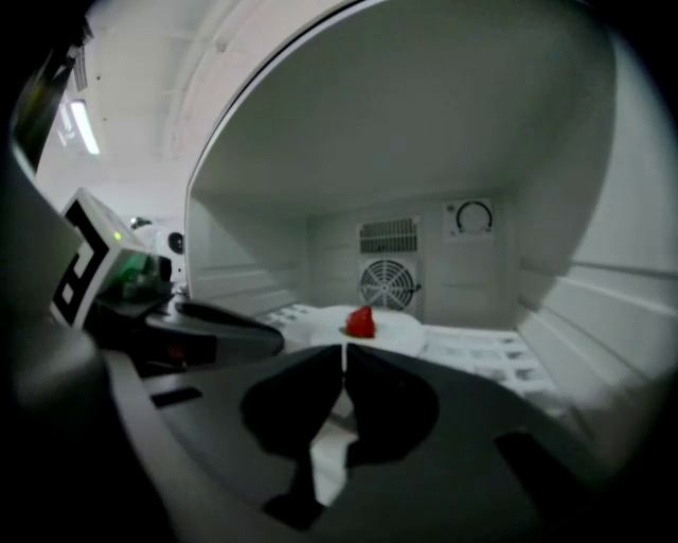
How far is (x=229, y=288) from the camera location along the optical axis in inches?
7.94

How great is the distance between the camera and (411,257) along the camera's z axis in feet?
0.689

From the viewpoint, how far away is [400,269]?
216mm

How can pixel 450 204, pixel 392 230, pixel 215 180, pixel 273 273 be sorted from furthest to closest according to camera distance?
pixel 273 273, pixel 392 230, pixel 450 204, pixel 215 180

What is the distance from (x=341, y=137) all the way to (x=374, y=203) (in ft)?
0.449

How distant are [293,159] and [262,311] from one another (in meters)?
0.228

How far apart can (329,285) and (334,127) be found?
243 mm

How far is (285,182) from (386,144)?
11.9cm

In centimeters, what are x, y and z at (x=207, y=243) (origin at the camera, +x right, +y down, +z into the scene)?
(-17.8, -3.2, 17.4)

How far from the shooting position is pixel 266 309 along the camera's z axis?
25.3 centimetres

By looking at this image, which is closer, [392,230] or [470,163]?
[470,163]

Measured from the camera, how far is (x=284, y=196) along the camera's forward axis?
0.683ft

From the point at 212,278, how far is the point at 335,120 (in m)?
0.227

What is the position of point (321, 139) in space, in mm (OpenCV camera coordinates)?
(-15, -97, 101)

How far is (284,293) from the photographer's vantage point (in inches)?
11.16

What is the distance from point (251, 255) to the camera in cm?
22.9

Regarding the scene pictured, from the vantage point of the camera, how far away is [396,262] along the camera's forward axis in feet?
0.722

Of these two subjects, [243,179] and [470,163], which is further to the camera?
[243,179]

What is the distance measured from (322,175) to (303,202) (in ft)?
0.276

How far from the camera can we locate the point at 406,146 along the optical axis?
10.6 centimetres

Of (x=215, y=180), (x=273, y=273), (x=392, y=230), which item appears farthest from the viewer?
(x=273, y=273)

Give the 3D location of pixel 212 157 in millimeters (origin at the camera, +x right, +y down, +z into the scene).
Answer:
(-115, -98, 101)
